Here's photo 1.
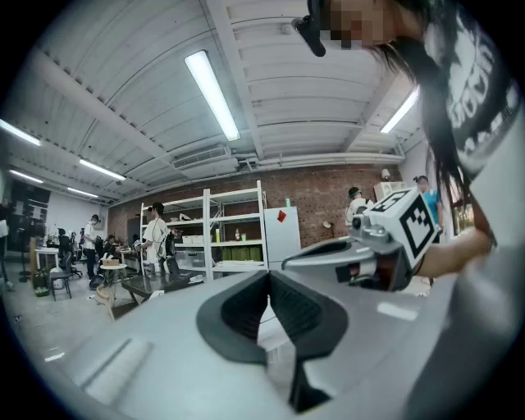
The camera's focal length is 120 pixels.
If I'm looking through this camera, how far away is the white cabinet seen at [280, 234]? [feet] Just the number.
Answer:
6.3
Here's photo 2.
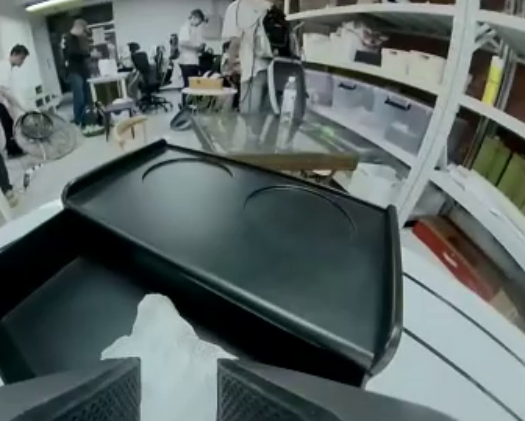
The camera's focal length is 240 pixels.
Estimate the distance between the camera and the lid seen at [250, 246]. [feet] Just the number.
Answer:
0.5
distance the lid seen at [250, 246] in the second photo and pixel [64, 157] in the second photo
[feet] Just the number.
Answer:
9.8
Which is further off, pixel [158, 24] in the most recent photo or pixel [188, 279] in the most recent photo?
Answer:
pixel [158, 24] in the most recent photo
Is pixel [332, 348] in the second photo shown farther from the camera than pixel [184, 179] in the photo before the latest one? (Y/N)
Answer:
N
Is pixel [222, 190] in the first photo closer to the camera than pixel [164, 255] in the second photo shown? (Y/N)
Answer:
N
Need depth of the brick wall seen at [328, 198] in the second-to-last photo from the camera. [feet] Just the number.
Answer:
8.4
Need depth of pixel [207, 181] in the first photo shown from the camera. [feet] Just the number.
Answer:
9.7
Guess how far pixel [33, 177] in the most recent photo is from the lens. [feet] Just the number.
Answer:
5.4
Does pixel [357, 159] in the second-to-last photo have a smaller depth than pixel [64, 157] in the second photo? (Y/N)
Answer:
N
